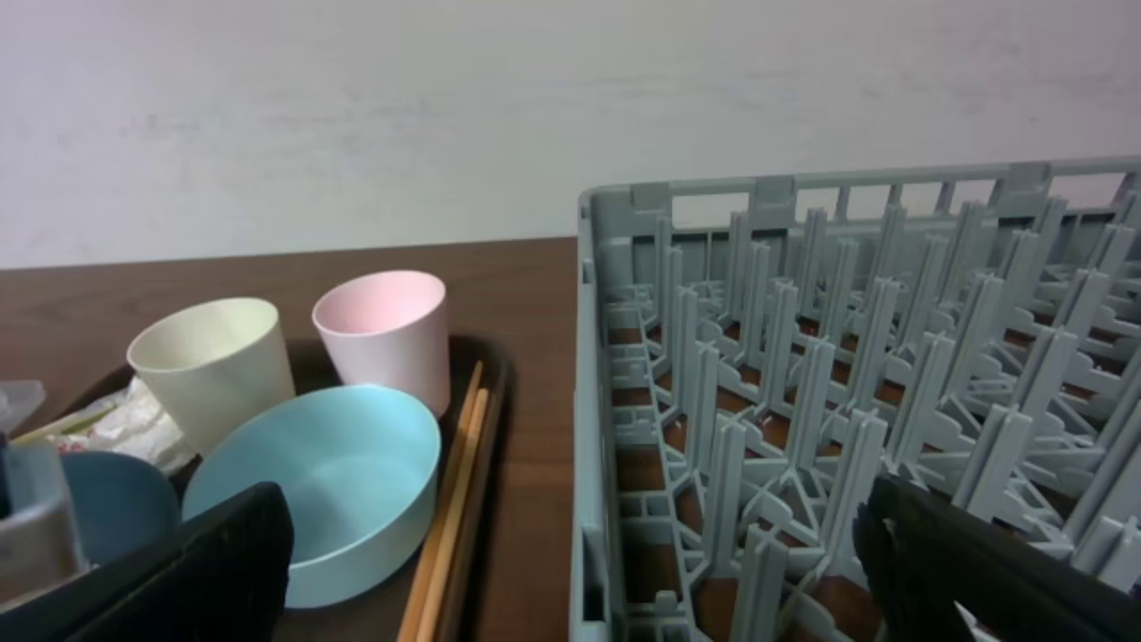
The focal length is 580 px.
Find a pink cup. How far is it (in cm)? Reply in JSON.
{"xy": [382, 312], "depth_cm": 37.6}
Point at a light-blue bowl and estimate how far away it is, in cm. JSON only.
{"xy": [343, 444], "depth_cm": 33.6}
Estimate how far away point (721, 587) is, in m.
0.256
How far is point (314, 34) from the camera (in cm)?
53.6
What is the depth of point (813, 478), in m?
0.295
